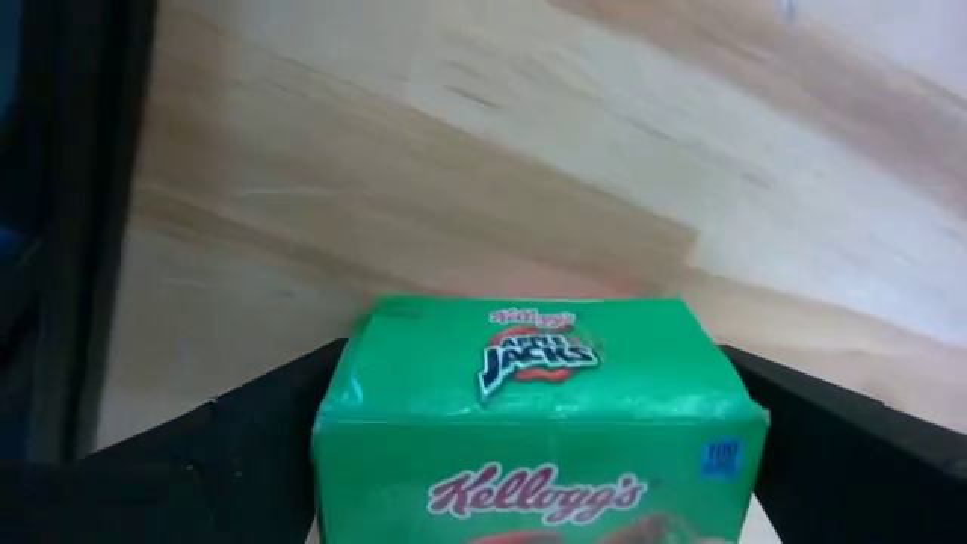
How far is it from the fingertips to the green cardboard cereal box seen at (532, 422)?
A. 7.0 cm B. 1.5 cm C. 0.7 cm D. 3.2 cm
D.
